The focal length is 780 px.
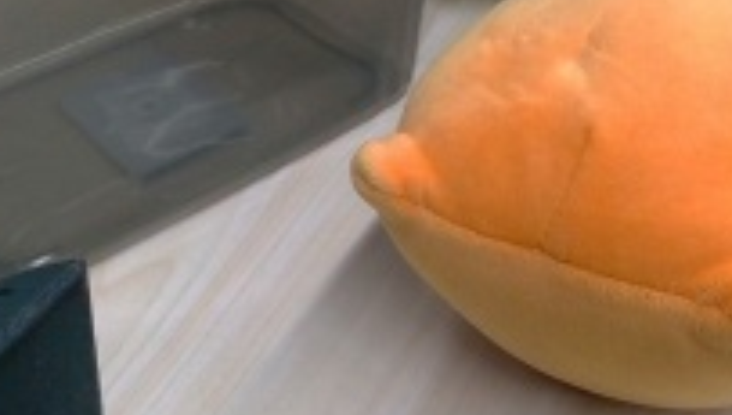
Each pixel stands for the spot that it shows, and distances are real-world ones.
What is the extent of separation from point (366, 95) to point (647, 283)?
0.538 ft

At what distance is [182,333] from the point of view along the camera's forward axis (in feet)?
0.764

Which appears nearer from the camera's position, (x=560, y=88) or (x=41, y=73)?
(x=560, y=88)

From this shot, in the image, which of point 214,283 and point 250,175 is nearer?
point 214,283

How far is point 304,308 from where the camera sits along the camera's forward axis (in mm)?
239

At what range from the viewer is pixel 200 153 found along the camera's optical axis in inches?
10.19

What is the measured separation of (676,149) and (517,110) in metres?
0.034

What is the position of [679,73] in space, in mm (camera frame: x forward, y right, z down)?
(159, 63, -27)

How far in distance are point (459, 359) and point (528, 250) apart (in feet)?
0.218

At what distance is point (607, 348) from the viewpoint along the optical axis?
0.554ft

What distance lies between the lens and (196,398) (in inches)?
8.49

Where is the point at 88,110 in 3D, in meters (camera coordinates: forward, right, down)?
(0.223, -0.079, -0.028)

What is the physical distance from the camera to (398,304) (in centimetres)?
23.9

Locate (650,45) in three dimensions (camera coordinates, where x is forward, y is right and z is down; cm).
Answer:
(16.4, 5.9, -3.4)

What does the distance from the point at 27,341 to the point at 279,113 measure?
7.87 inches

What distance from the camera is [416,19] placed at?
0.972ft

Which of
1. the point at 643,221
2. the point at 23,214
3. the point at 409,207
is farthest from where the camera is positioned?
the point at 23,214

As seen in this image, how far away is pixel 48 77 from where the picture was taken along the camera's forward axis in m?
0.209

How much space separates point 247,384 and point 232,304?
0.030 m

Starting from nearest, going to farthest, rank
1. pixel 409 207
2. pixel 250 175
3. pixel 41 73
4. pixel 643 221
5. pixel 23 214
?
pixel 643 221
pixel 409 207
pixel 41 73
pixel 23 214
pixel 250 175

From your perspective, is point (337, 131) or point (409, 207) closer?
point (409, 207)

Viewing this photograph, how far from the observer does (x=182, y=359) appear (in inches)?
8.90

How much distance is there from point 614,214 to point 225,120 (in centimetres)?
14.3
